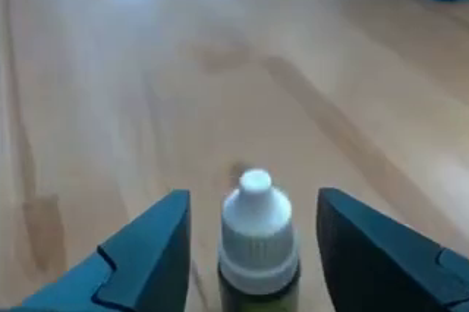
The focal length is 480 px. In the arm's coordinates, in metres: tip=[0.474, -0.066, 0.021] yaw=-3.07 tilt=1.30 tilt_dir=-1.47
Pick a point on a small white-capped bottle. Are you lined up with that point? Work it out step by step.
Small white-capped bottle: pixel (258, 248)
Going straight down, the gripper lands at: (270, 294)
Offset right in the image ≈ -0.001 m
Offset up in the image ≈ -0.014 m (as if seen from straight overhead; perspective puts the point's pixel above the landing spot)
Image right, in the arm's axes = (cos(yaw), sin(yaw)) = (cos(-3.07), sin(-3.07)) = (-0.997, -0.072)
Image up, in the arm's axes = (-sin(yaw), cos(yaw)) = (0.072, -0.997)
Move = offset right * image right + offset up * image up = -0.001 * (-0.997, -0.072) + (-0.014) * (0.072, -0.997) = (0.000, 0.014) m
New position = tip + move = (0.474, -0.066) + (0.000, 0.014) = (0.474, -0.052) m
Length of the move = sqrt(0.000^2 + 0.014^2) = 0.014 m
Lined up (within 0.02 m)? 0.014 < 0.02, so yes
